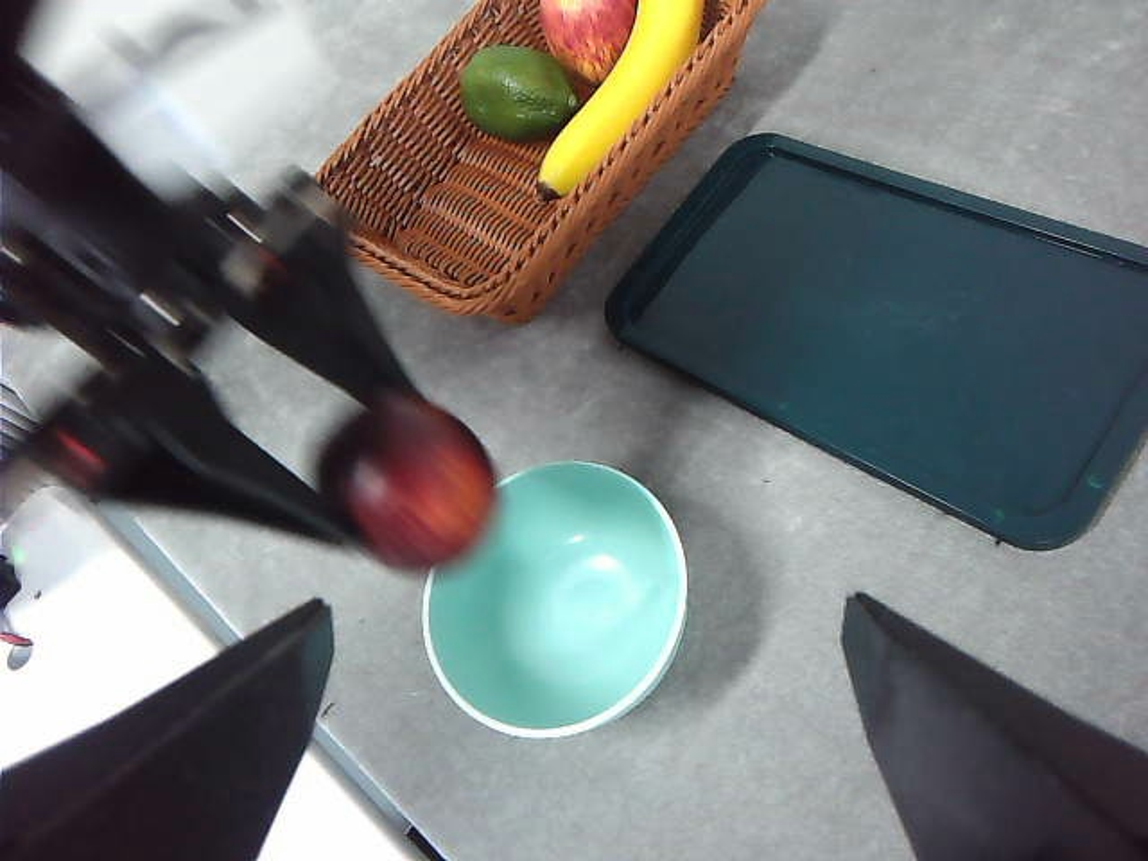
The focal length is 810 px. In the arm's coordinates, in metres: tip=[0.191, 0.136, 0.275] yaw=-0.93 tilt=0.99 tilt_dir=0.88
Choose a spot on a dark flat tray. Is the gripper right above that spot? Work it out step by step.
Dark flat tray: at (897, 332)
Going straight down, the gripper lands at: (799, 830)
Gap right in the picture ≈ 0.081 m
Gap up in the picture ≈ 0.220 m
Picture right, in the arm's axes = (cos(yaw), sin(yaw)) = (cos(-0.93), sin(-0.93)) = (0.598, -0.802)
Picture up, in the arm's axes = (-sin(yaw), cos(yaw)) = (0.802, 0.598)
Move = gap right × picture right + gap up × picture up = 0.081 × (0.598, -0.802) + 0.220 × (0.802, 0.598) = (0.225, 0.067) m
Target = tip + move = (0.191, 0.136) + (0.225, 0.067) = (0.416, 0.203) m
Length of the move = √(0.225² + 0.067²) = 0.235 m
Lined up (within 0.02 m)? 0.235 ≥ 0.02, so no
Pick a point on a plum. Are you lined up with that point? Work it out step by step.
Plum: at (408, 483)
Going straight down, the gripper lands at: (799, 830)
Gap right in the picture ≈ -0.076 m
Gap up in the picture ≈ 0.069 m
Picture right, in the arm's axes = (cos(yaw), sin(yaw)) = (cos(-0.93), sin(-0.93)) = (0.598, -0.802)
Picture up, in the arm's axes = (-sin(yaw), cos(yaw)) = (0.802, 0.598)
Move = gap right × picture right + gap up × picture up = -0.076 × (0.598, -0.802) + 0.069 × (0.802, 0.598) = (0.010, 0.102) m
Target = tip + move = (0.191, 0.136) + (0.010, 0.102) = (0.201, 0.238) m
Length of the move = √(0.010² + 0.102²) = 0.102 m
Lined up (within 0.02 m)? 0.102 ≥ 0.02, so no
